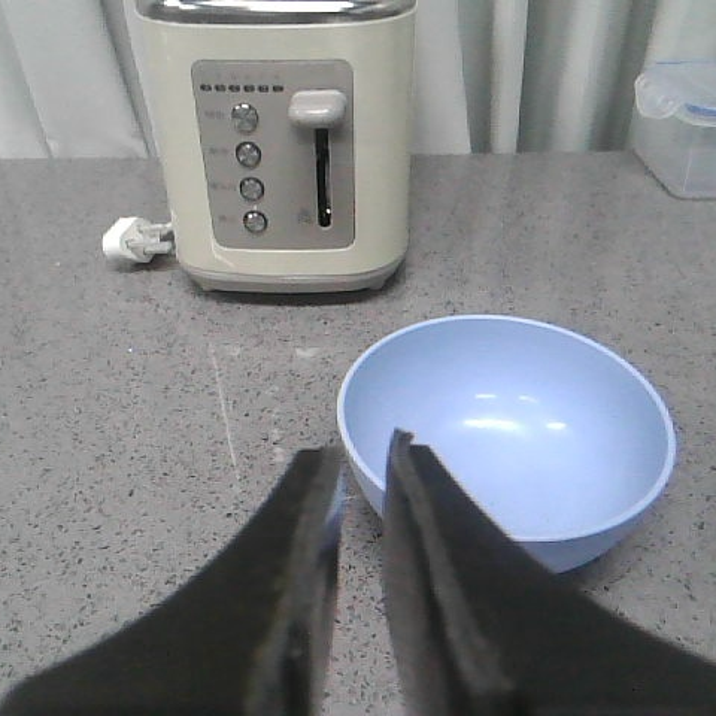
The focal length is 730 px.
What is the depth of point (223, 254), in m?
0.44
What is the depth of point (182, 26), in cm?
36.6
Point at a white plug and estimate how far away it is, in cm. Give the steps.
Pixel: (134, 239)
Endpoints: (103, 239), (161, 239)
Apparent span = 161 - 103 = 58 px
Real span: about 3.7 cm
Distance = focal length * real span / apparent span = 730 * 3.7 / 58 = 46.6 cm
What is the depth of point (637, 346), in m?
0.43
